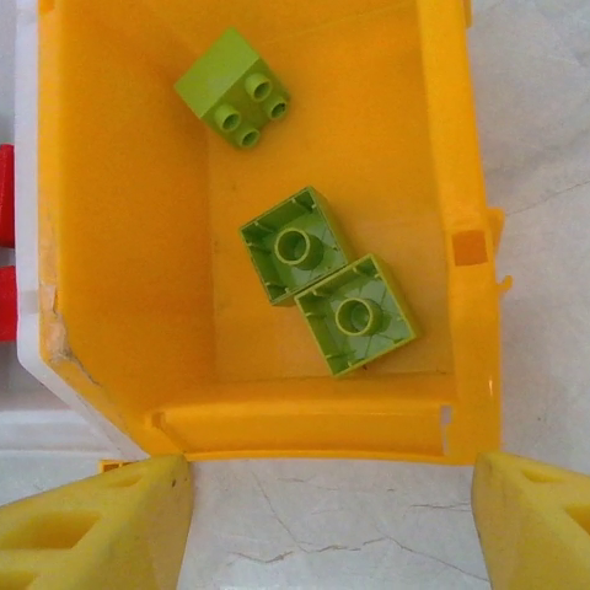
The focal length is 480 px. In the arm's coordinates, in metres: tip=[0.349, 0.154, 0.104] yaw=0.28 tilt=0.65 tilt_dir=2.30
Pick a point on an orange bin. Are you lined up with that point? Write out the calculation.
Orange bin: pixel (162, 331)
Where the gripper would land if lowered straight down: (383, 435)
Gap right in the picture ≈ -0.077 m
Gap up in the picture ≈ 0.032 m
Picture right, in the arm's axes = (cos(yaw), sin(yaw)) = (cos(0.28), sin(0.28)) = (0.961, 0.276)
Picture up, in the arm's axes = (-sin(yaw), cos(yaw)) = (-0.276, 0.961)
Move = gap right * picture right + gap up * picture up = -0.077 * (0.961, 0.276) + 0.032 * (-0.276, 0.961) = (-0.083, 0.009) m
Goal = tip + move = (0.349, 0.154) + (-0.083, 0.009) = (0.266, 0.163) m
Length of the move = sqrt((-0.083)^2 + 0.009^2) = 0.083 m
Lined up (within 0.02 m)? 0.083 >= 0.02, so no
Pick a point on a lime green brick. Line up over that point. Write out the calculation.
Lime green brick: pixel (231, 89)
Where the gripper would land if lowered straight down: (383, 435)
Gap right in the picture ≈ -0.052 m
Gap up in the picture ≈ 0.118 m
Picture right, in the arm's axes = (cos(yaw), sin(yaw)) = (cos(0.28), sin(0.28)) = (0.961, 0.276)
Picture up, in the arm's axes = (-sin(yaw), cos(yaw)) = (-0.276, 0.961)
Move = gap right * picture right + gap up * picture up = -0.052 * (0.961, 0.276) + 0.118 * (-0.276, 0.961) = (-0.083, 0.099) m
Goal = tip + move = (0.349, 0.154) + (-0.083, 0.099) = (0.266, 0.253) m
Length of the move = sqrt((-0.083)^2 + 0.099^2) = 0.129 m
Lined up to begin with (within 0.02 m)? 0.129 >= 0.02, so no
